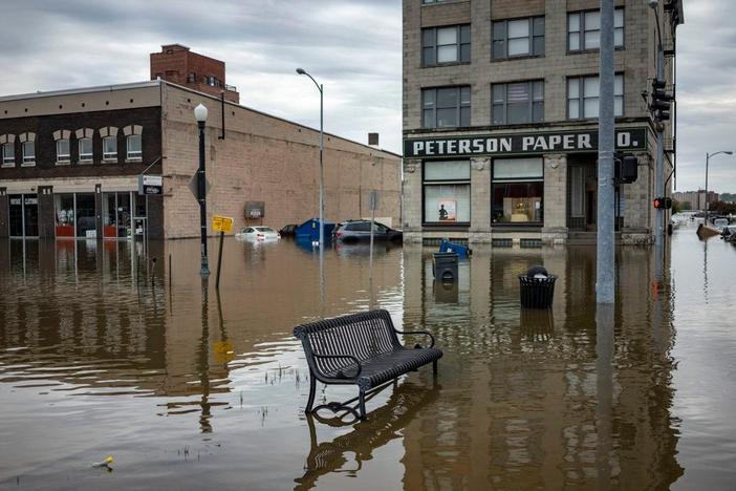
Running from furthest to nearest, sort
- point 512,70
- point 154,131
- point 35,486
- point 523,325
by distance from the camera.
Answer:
1. point 154,131
2. point 512,70
3. point 523,325
4. point 35,486

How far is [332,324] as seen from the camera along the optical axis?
26.9ft

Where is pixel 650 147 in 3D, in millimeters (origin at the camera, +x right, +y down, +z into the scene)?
(16533, -5736, 42781)

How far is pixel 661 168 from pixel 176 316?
81.6 feet

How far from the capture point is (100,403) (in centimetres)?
800

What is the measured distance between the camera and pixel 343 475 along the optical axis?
19.2 ft

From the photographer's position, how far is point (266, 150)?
64.9m

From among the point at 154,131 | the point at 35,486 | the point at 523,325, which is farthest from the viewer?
the point at 154,131

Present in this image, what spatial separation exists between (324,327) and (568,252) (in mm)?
29535

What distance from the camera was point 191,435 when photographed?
22.4 ft

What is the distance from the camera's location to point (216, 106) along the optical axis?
58.2 meters

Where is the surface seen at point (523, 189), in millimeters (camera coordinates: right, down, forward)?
(9077, -3270, 42625)

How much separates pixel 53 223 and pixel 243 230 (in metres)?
14.8

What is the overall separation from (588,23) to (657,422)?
124ft

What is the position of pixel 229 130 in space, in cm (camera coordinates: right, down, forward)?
(-1136, -939, 5981)

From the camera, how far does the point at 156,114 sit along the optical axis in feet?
172

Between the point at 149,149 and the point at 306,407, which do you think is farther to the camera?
the point at 149,149

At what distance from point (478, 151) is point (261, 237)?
18.4 metres

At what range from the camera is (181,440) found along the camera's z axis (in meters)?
6.71

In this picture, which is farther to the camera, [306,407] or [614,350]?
[614,350]

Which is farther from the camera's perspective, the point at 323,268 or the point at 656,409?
the point at 323,268

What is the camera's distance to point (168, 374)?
9.48 meters

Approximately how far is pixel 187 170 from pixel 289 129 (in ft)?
54.5
